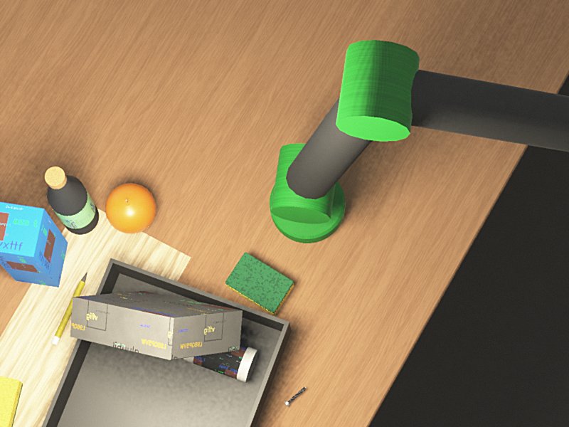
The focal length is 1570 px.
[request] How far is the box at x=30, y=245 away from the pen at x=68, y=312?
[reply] It's about 0.21 meters.
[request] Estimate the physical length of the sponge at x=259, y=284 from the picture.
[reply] Looks like 0.10 meters.
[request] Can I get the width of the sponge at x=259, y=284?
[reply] 0.06 meters
